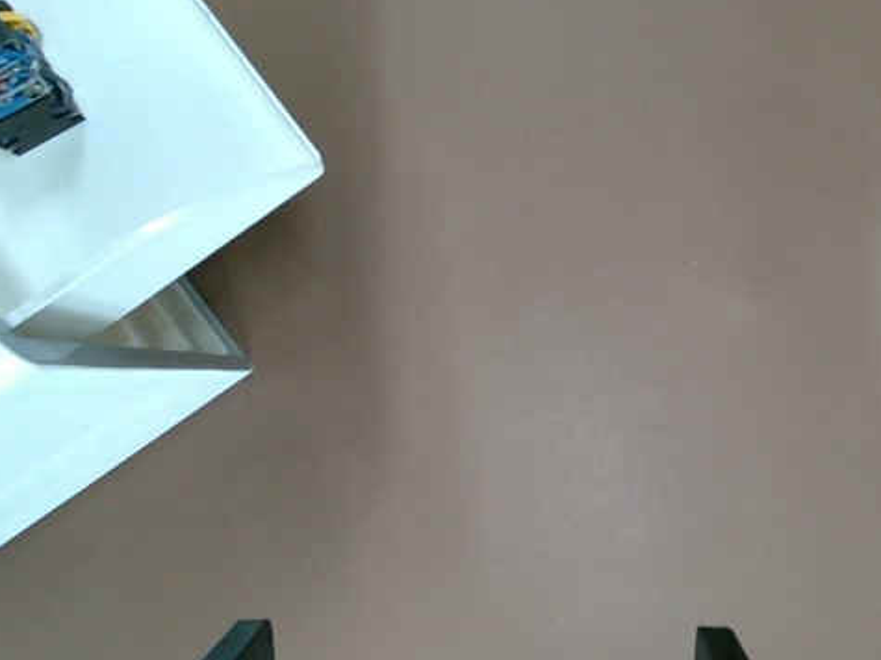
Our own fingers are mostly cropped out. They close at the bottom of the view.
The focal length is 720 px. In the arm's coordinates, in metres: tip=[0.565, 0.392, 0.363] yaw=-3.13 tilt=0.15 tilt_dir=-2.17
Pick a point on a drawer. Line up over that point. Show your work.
Drawer: at (147, 138)
Where the gripper would land: (477, 466)
Offset right in the picture: about -0.148 m
Offset up in the picture: about 0.173 m
Picture right, in the arm's axes = (cos(yaw), sin(yaw)) = (cos(-3.13), sin(-3.13)) = (-1.000, -0.012)
Picture up, in the arm's axes = (-sin(yaw), cos(yaw)) = (0.012, -1.000)
Move = offset right * picture right + offset up * picture up = -0.148 * (-1.000, -0.012) + 0.173 * (0.012, -1.000) = (0.150, -0.171) m
Goal = tip + move = (0.565, 0.392) + (0.150, -0.171) = (0.715, 0.221) m
Distance to move = sqrt(0.150^2 + (-0.171)^2) = 0.227 m
Lined up before moving (within 0.02 m)? 0.227 >= 0.02, so no
